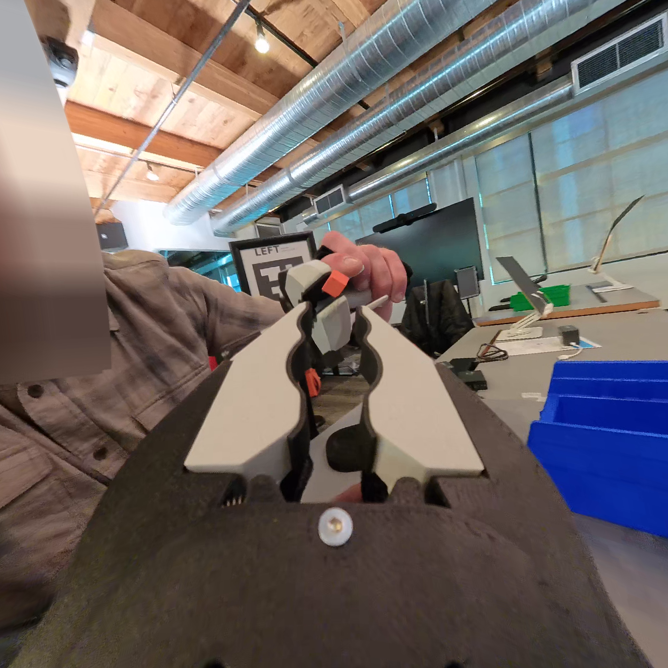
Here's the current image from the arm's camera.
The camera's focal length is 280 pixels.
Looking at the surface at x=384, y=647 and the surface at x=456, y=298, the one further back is the surface at x=456, y=298.
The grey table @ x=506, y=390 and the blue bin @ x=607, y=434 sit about 0.54 m from each other.
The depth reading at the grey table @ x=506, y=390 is 0.74 m.
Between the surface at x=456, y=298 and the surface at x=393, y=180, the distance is 3.38 m.
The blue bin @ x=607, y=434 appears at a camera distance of 0.24 m.
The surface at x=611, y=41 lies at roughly 2.79 m from the camera.
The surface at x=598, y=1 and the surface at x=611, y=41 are 1.21 m apart.
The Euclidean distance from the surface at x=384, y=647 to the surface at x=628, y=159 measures 5.45 m.
